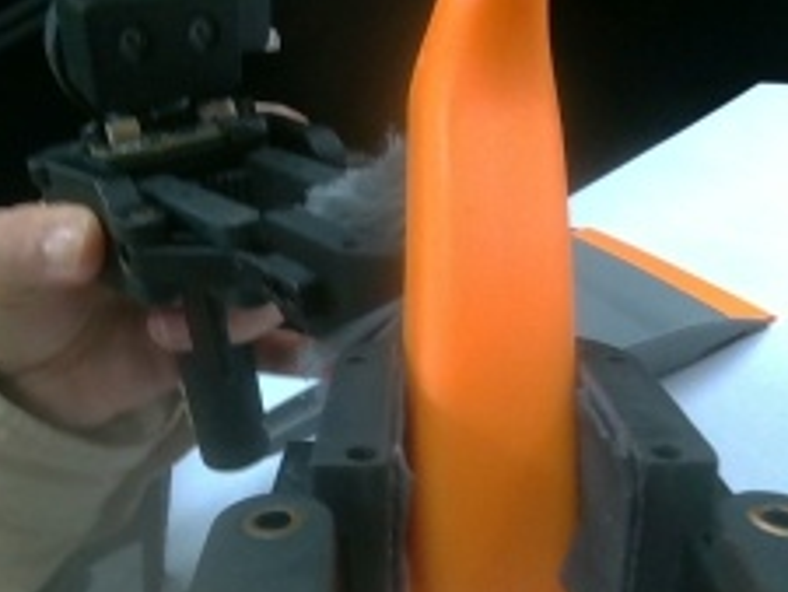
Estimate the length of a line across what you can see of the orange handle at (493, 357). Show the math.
Actual size ≈ 2.0 cm
Opposite edges: (406, 356), (571, 358)
Size in the image = √((571 - 406)² + (358 - 356)²) = 165 px
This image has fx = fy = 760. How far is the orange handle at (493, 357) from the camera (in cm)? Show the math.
Distance = focal length × actual size / size in the image = 760 × 2.0 / 165 = 9.2 cm
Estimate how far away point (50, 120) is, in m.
0.894
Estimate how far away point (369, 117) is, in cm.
90.0
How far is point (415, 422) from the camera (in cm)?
8.9
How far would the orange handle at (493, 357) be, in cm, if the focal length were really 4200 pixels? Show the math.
Distance = focal length × actual size / size in the image = 4200 × 2.0 / 165 = 50.9 cm
